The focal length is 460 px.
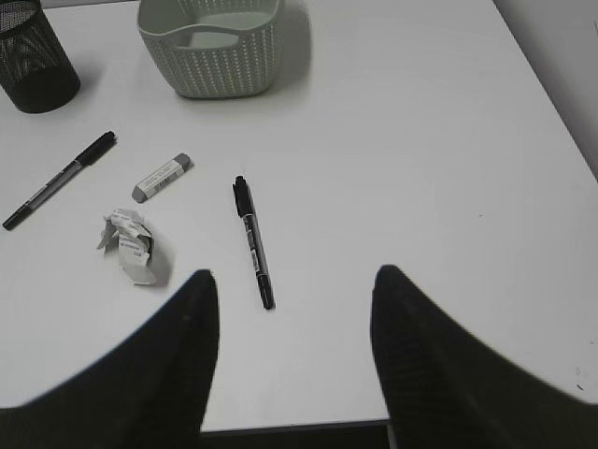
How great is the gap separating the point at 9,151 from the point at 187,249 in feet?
0.821

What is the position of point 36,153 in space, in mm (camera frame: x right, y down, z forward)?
(-279, -56, 489)

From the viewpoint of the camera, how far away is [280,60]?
51.6 centimetres

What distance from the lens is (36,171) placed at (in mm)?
473

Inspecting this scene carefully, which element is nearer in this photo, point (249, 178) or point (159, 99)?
point (249, 178)

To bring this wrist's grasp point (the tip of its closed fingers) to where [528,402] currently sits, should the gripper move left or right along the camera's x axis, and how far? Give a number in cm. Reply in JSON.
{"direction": "right", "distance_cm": 3.3}

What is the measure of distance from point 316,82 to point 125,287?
306 millimetres

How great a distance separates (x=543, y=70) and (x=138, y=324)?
19.96 inches

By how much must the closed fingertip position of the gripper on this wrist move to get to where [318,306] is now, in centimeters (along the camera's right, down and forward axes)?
(1.5, 5.3, 24.0)

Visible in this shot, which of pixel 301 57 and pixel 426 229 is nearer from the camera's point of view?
pixel 426 229

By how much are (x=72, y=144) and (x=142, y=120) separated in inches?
3.02

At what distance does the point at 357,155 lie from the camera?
0.458 metres

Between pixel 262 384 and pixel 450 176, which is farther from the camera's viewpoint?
pixel 450 176

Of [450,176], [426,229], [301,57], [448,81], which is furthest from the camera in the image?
[301,57]

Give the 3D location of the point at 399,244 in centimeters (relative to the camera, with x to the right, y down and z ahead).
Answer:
(8.4, 3.2, 39.1)

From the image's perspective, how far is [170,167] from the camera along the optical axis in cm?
45.0

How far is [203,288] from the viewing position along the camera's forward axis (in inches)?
4.13

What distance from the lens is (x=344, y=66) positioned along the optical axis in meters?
0.547

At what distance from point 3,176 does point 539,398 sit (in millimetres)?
532

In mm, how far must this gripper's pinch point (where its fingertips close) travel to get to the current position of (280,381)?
231

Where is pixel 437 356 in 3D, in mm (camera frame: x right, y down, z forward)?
(23, 25, 78)

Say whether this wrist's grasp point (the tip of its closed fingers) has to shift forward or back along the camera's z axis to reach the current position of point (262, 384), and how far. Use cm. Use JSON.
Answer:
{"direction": "forward", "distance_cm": 20.7}

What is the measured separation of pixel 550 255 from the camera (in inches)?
14.79

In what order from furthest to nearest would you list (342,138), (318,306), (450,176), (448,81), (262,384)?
(448,81), (342,138), (450,176), (318,306), (262,384)

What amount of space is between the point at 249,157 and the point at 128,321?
193mm

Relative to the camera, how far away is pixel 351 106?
504mm

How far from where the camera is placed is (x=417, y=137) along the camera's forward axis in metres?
0.468
